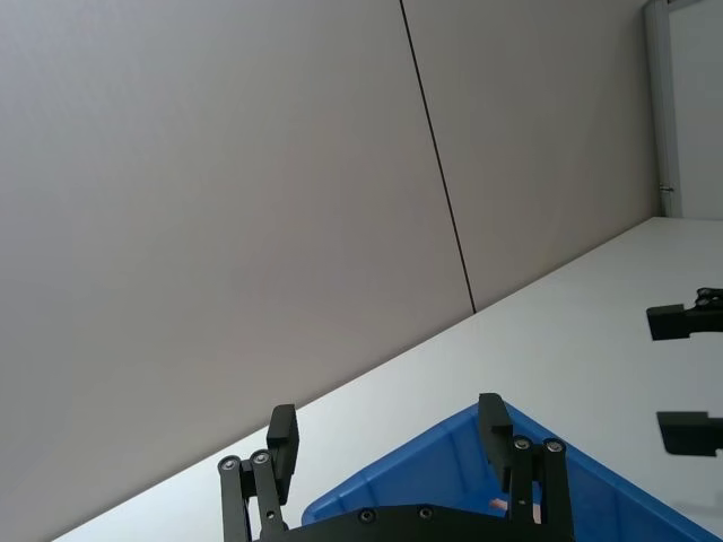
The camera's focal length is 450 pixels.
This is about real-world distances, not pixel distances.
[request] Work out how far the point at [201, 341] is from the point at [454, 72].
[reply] ~45.5 centimetres.
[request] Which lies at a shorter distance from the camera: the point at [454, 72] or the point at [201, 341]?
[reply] The point at [201, 341].
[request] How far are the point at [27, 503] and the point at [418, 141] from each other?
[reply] ~56.9 centimetres.
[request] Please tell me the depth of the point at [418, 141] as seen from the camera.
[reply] ~57.1 centimetres.
